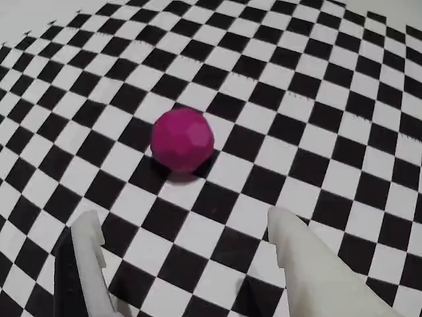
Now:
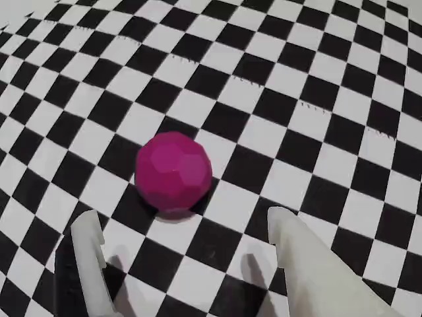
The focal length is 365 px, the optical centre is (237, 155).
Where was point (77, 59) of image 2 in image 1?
[99, 58]
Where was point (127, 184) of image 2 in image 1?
[142, 155]
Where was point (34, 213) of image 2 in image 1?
[58, 181]
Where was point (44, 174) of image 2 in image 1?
[69, 148]
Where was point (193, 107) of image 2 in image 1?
[198, 96]
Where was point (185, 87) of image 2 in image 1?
[192, 81]
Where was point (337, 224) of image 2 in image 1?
[319, 187]
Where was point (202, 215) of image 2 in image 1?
[206, 179]
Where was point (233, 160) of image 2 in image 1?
[232, 136]
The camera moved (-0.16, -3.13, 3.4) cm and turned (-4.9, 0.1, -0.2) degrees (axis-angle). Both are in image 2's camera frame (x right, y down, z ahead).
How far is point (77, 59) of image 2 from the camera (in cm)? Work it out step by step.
In image 1: (99, 58)
Lens distortion: too large to triangulate
Estimated depth ≈ 20.1 cm
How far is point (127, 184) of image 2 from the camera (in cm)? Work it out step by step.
In image 1: (142, 155)
Lens distortion: too large to triangulate
Estimated depth ≈ 16.8 cm
